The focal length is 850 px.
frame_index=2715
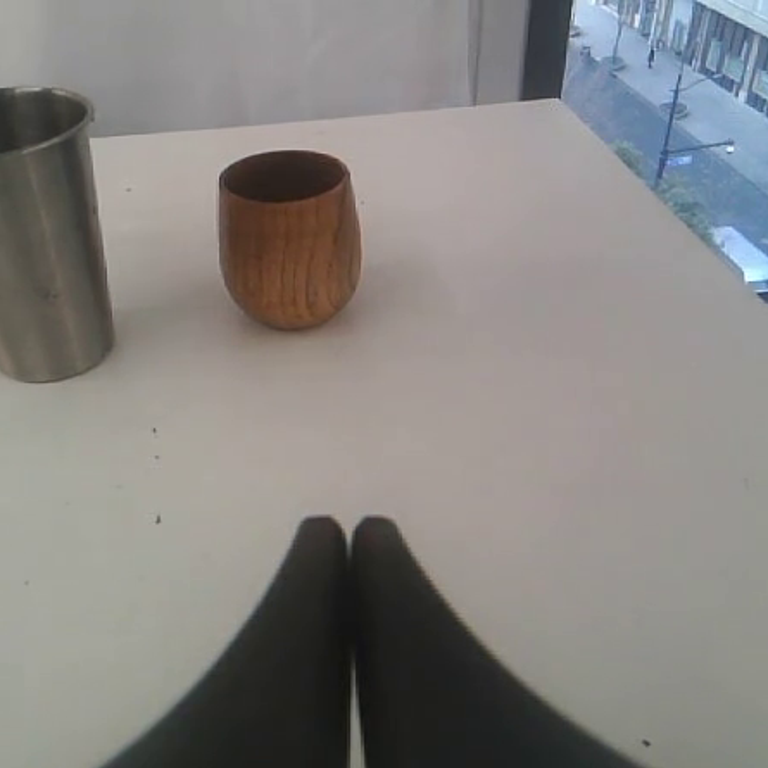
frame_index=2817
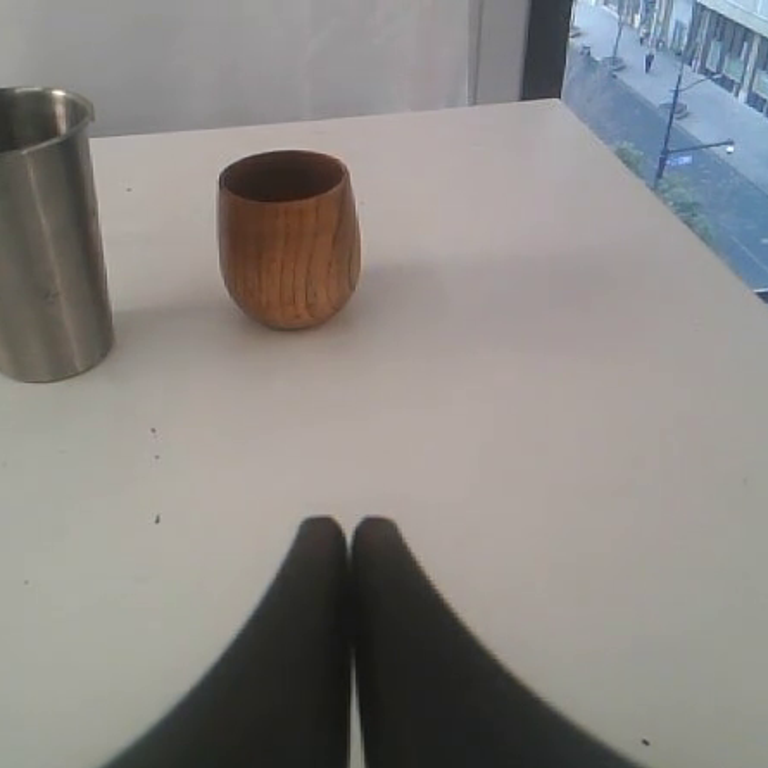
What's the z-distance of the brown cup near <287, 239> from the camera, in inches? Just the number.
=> 17.0
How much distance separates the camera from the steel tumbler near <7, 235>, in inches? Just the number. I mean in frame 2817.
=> 15.1
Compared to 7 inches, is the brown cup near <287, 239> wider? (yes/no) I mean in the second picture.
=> no
